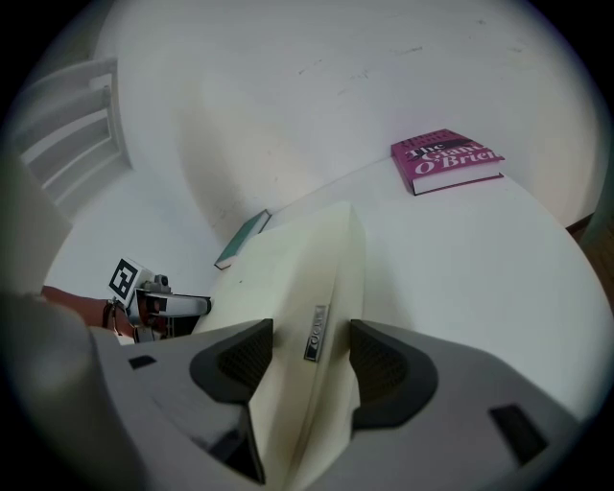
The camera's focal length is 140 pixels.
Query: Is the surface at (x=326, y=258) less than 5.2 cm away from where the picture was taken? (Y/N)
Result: N
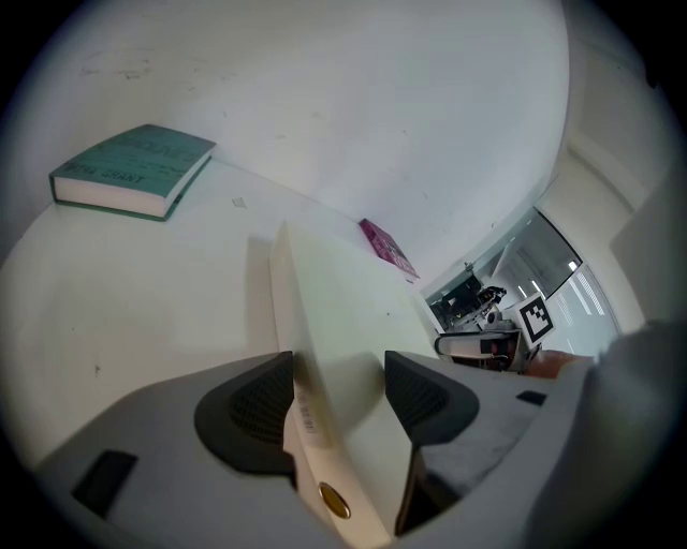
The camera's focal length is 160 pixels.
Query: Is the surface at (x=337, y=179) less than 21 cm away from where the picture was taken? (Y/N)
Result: N
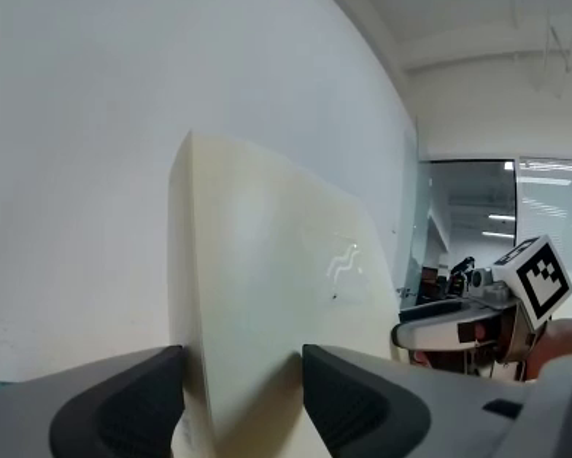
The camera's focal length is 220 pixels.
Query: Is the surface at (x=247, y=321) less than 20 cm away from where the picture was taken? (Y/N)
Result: Y
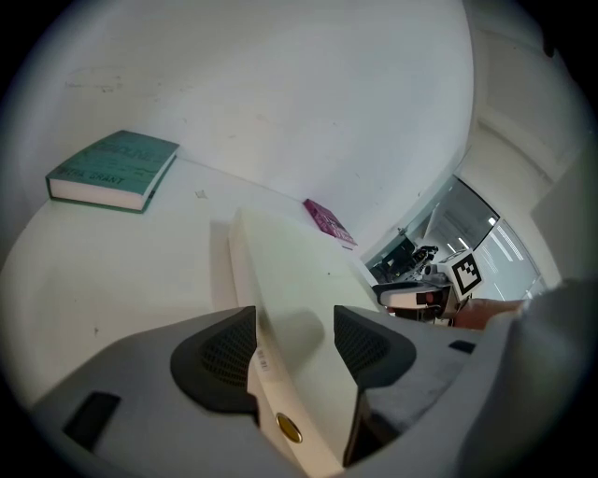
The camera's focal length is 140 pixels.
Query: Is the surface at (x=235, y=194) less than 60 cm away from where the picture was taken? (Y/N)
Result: Y
